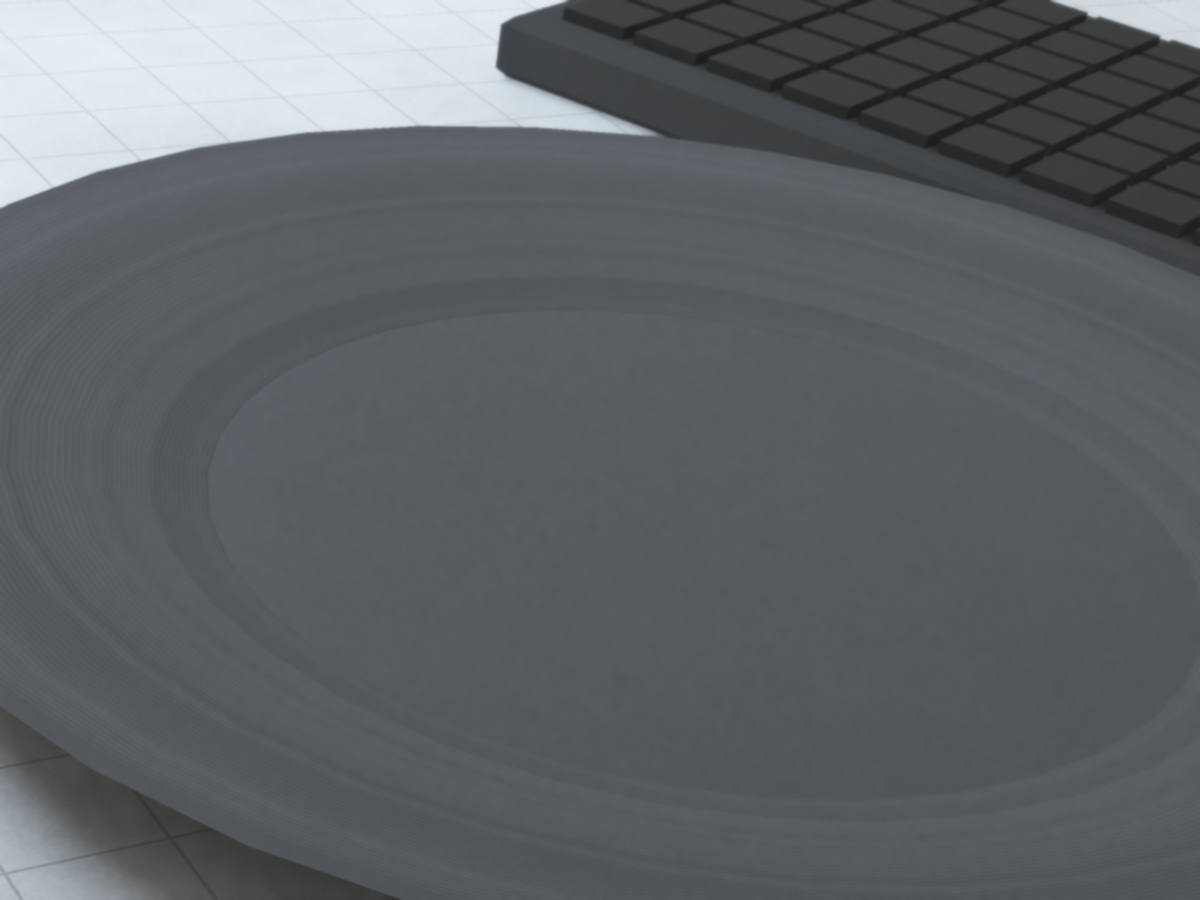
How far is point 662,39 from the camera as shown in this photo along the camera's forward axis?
0.614m

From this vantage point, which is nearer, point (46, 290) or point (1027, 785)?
point (1027, 785)

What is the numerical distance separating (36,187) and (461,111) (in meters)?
0.105

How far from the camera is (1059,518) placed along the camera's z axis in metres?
0.463

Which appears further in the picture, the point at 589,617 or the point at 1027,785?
the point at 589,617

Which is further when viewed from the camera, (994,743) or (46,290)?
(46,290)

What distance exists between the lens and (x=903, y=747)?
0.393 meters

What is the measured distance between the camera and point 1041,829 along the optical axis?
370mm

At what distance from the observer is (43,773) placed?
0.367m

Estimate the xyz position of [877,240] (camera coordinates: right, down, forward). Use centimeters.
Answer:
(5.2, -3.9, 53.7)

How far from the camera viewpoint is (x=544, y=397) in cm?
47.7

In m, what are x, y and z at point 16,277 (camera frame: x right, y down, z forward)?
(-0.095, -0.028, 0.466)

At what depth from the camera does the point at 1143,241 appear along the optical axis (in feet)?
1.812

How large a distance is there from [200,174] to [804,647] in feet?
0.529

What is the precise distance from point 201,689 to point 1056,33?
352 millimetres

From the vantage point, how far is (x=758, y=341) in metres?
0.510

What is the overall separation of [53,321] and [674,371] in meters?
0.106

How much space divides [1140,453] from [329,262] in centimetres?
14.4

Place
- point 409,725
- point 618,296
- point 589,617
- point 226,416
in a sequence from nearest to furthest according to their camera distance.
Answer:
point 409,725
point 589,617
point 226,416
point 618,296

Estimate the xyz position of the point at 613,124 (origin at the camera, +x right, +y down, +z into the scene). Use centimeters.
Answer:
(0.3, -6.9, 61.2)

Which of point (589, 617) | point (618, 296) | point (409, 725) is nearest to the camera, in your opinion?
point (409, 725)

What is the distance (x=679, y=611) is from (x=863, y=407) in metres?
0.085

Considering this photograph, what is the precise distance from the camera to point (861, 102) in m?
0.594
